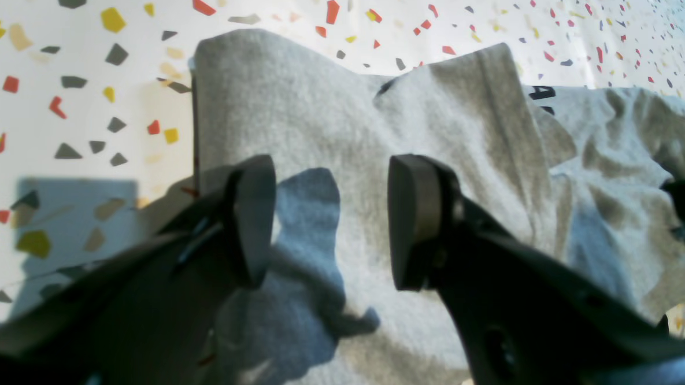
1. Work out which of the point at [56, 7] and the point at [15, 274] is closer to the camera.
the point at [15, 274]
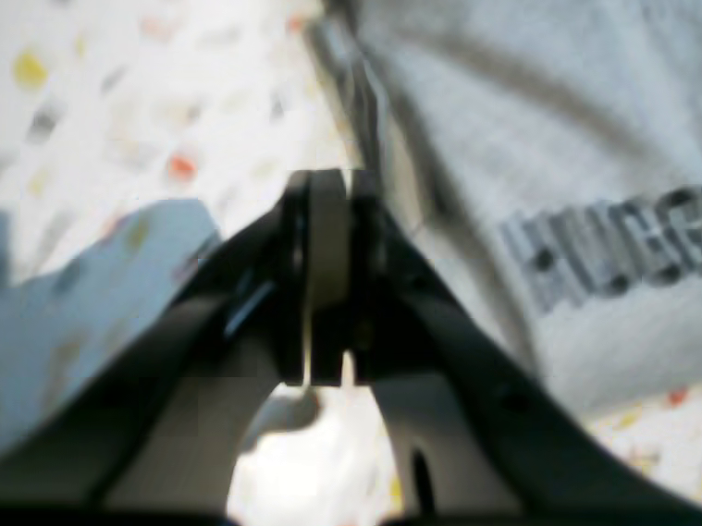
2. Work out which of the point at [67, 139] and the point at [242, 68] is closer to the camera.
the point at [67, 139]
